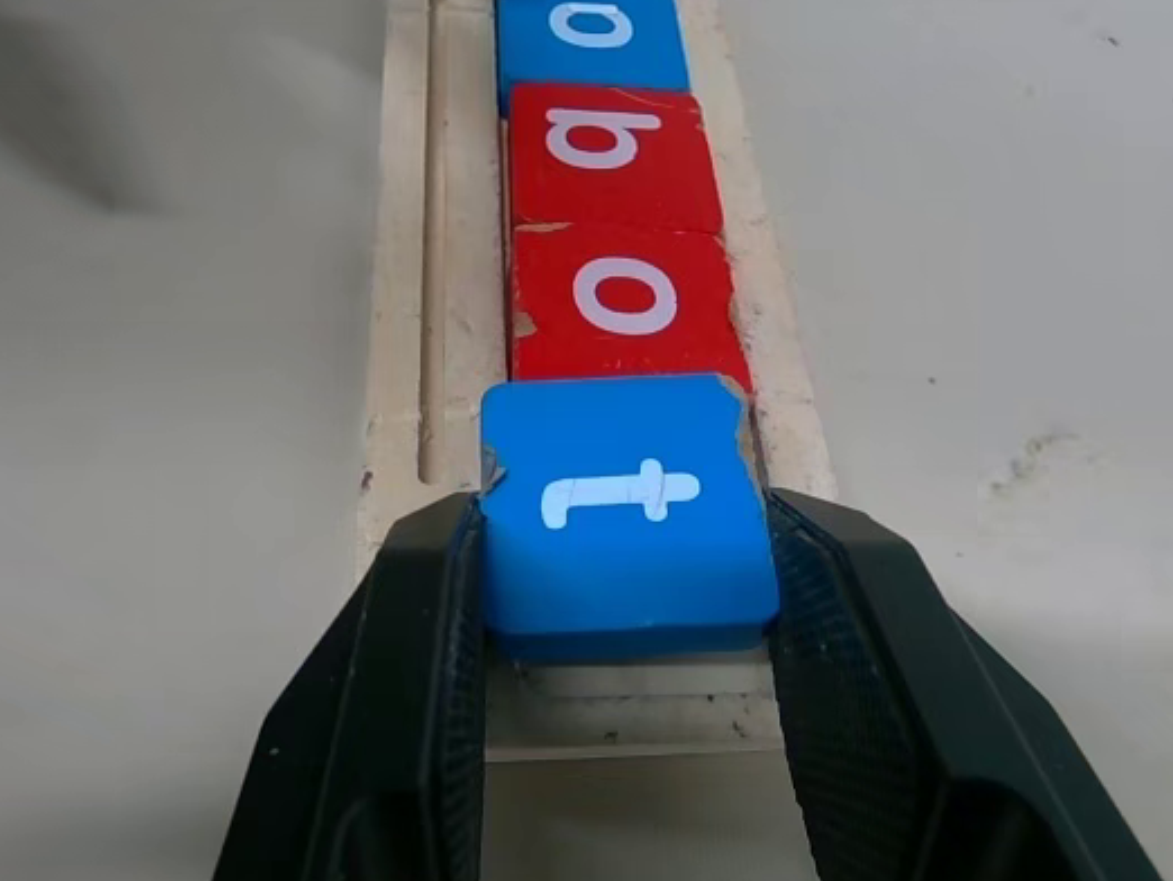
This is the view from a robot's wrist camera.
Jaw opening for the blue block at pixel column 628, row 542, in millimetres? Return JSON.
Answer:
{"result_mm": 28}
